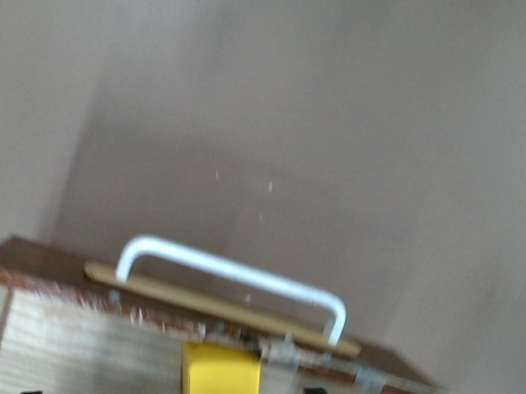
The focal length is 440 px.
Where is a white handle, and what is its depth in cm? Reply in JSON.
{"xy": [145, 245], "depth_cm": 28.6}
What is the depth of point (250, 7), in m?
0.395
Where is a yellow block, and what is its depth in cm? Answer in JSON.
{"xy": [220, 375], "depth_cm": 29.2}
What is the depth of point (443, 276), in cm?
48.6
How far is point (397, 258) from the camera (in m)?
0.474
